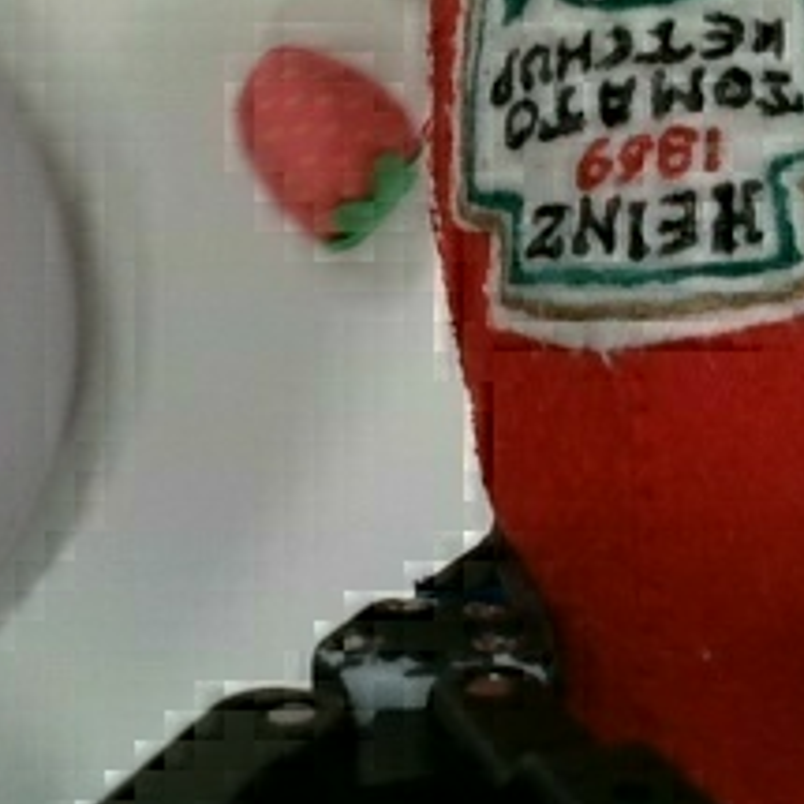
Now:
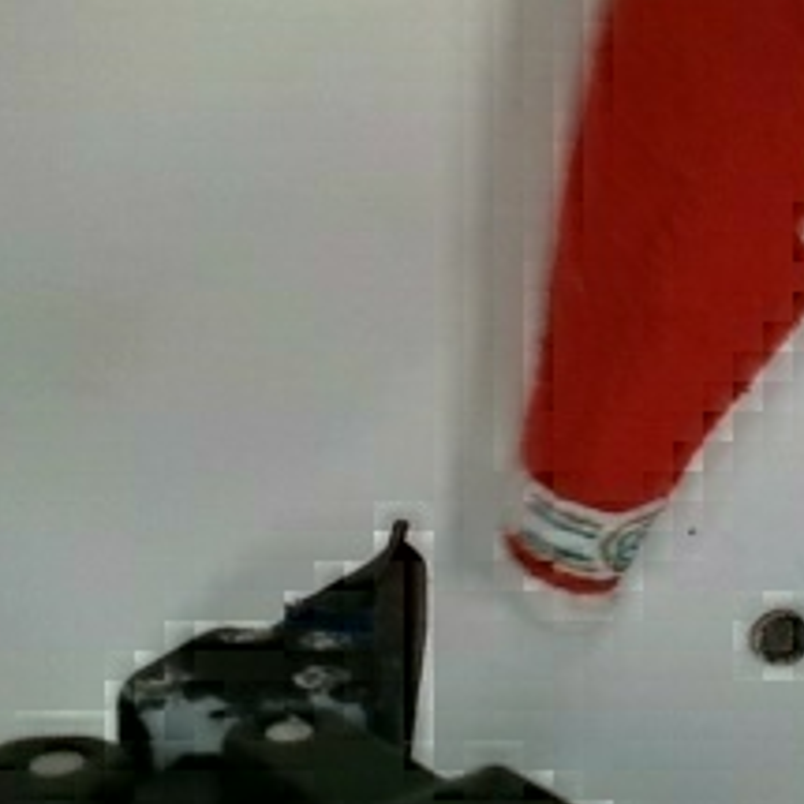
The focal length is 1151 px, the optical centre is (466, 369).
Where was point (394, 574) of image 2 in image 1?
on the gripper
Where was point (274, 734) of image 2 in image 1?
on the gripper
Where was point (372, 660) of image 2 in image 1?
on the gripper
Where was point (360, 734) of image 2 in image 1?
on the gripper
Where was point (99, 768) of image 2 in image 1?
on the gripper
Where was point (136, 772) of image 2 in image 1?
on the gripper
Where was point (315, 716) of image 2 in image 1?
on the gripper
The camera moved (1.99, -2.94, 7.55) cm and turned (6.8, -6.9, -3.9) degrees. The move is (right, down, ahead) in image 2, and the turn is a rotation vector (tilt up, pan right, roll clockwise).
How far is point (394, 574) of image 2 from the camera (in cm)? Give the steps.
Same point in image 1: it moves with the camera, so can't triangulate
Estimated depth: about 13.9 cm
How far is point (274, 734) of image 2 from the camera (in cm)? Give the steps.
Same point in image 1: it moves with the camera, so can't triangulate
Estimated depth: about 10.0 cm
